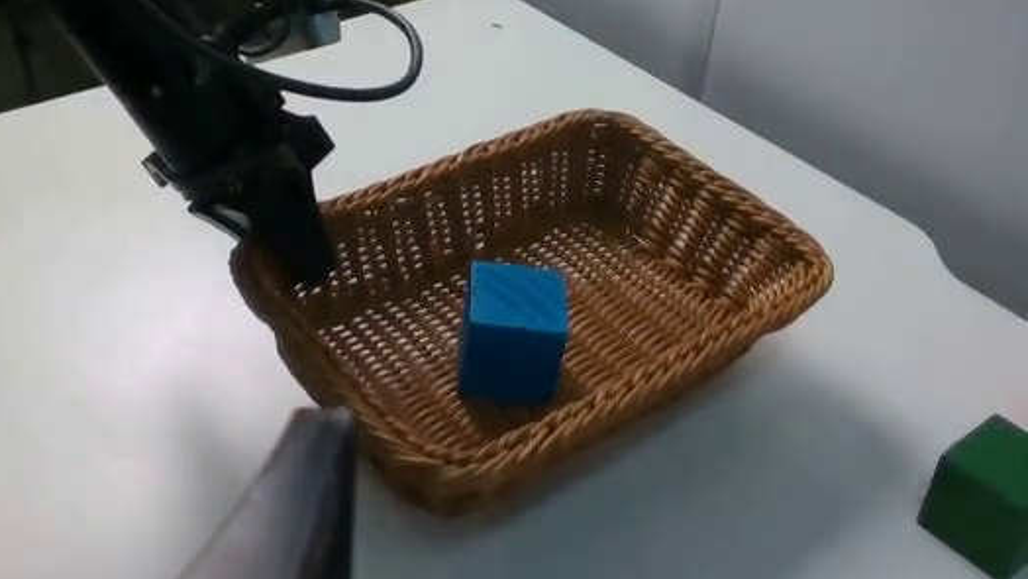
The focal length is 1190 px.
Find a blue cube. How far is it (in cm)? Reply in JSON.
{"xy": [514, 332], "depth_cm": 61.6}
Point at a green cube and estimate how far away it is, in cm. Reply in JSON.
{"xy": [985, 497], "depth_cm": 57.6}
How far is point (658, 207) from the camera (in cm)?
76.4
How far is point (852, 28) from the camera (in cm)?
91.7
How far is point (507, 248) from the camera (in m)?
0.77
